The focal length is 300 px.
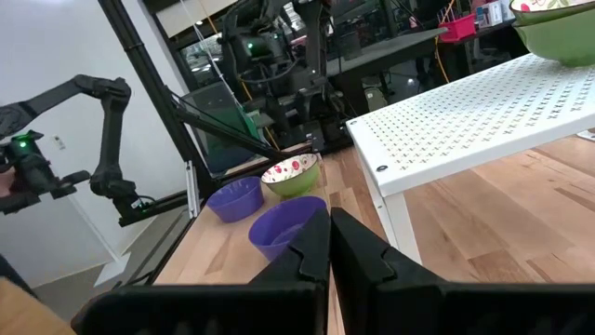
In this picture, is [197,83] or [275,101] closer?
[275,101]

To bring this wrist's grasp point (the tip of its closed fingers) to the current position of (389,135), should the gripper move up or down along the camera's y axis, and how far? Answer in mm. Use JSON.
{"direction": "up", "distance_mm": 53}

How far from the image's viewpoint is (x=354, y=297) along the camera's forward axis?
7.2 cm

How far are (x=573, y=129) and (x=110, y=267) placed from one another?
344.8 centimetres

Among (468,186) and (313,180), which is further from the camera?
(313,180)

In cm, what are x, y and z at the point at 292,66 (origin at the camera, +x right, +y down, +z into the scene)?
(-1.5, -19.5, 58.0)

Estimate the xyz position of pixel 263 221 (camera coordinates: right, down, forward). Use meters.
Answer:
(-0.058, 0.083, 0.477)

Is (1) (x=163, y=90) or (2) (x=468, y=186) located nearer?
(2) (x=468, y=186)

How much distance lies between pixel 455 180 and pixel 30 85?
317.4cm

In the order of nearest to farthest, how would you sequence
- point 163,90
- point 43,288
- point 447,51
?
1. point 163,90
2. point 447,51
3. point 43,288

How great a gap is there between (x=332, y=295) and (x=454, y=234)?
0.511ft

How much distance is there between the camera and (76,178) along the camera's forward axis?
2.262ft

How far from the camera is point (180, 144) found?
0.78 metres

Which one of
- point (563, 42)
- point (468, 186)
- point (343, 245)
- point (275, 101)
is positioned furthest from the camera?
point (275, 101)

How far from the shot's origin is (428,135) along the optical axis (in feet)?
0.92

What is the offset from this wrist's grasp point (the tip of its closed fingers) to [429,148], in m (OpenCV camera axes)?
(0.098, -0.035, 0.143)

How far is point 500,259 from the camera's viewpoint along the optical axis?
29.4 centimetres

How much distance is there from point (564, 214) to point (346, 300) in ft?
1.15

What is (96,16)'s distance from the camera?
285.0 centimetres

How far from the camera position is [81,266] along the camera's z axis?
288.3 cm

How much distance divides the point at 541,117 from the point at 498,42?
109.64 inches

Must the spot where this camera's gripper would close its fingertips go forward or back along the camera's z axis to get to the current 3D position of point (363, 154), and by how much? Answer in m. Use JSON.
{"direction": "forward", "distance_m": 0.193}

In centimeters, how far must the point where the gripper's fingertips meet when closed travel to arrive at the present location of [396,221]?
14.9

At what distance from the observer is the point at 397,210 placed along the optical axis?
0.24m

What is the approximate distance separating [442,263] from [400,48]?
1.08 m

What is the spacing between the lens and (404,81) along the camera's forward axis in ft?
8.98

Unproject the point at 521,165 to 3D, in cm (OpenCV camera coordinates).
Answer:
(30.7, -0.4, 41.8)
